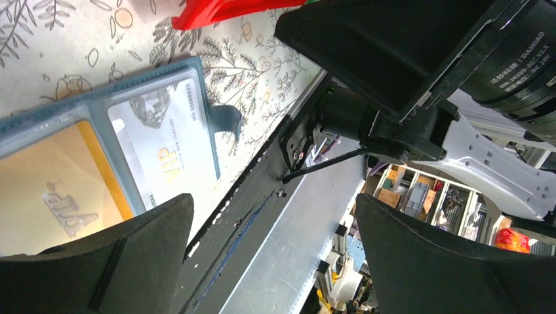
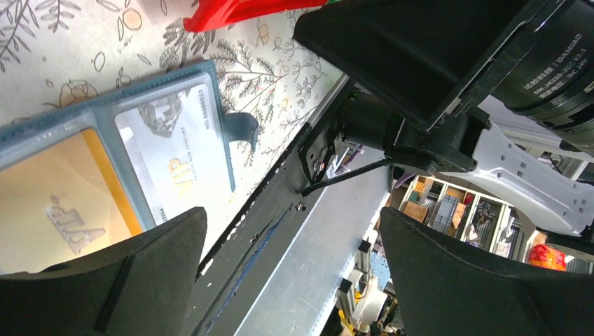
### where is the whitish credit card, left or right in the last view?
left

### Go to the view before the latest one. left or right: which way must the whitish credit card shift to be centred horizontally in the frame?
right

